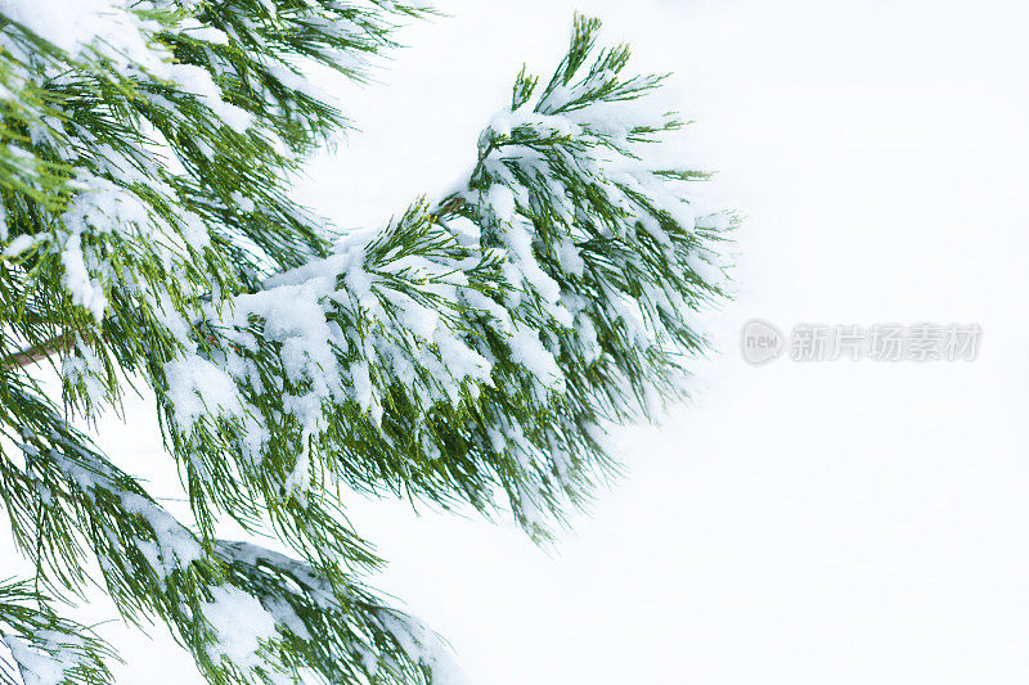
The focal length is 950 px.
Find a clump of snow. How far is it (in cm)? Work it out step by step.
Position in the image: (238, 626)
Edge pixels: (220, 586), (255, 667)
Span in pixels = √((255 − 220)² + (667 − 586)²) = 88 px
Real span ≈ 7.5 cm
Distance = focal length × real span ÷ span in pixels = 950 × 7.5 ÷ 88 = 81.0 cm
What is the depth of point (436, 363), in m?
0.769
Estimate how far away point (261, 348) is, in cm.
78.3
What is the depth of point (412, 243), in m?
0.749
